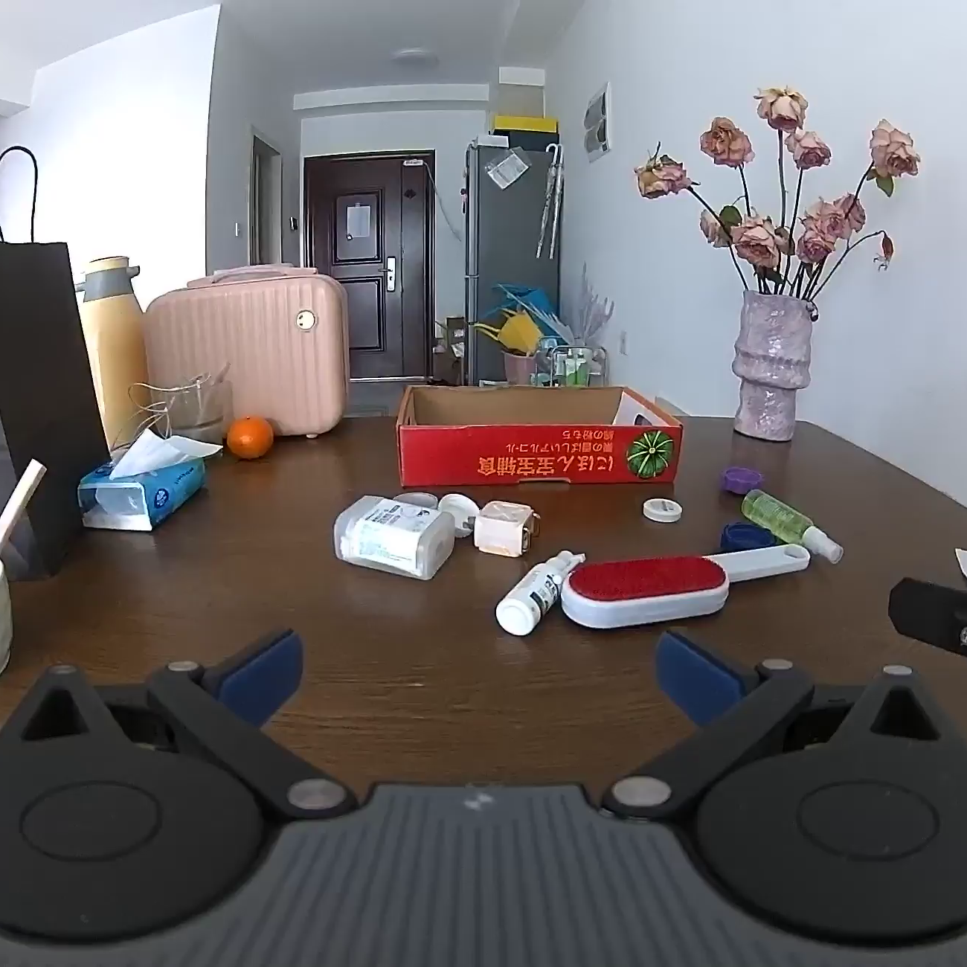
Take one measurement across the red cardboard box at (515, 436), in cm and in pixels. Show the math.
True size ≈ 32.1 cm
Edge pixels: (397, 436), (682, 436)
Size in pixels = 682 − 397 = 285 px
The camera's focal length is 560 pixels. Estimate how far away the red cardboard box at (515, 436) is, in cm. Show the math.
Distance = focal length × true size ÷ size in pixels = 560 × 32.1 ÷ 285 = 63.1 cm
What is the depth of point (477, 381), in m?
3.37
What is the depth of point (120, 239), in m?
2.33
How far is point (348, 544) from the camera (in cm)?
43.5
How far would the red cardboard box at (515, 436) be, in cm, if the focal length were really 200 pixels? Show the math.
Distance = focal length × true size ÷ size in pixels = 200 × 32.1 ÷ 285 = 22.5 cm
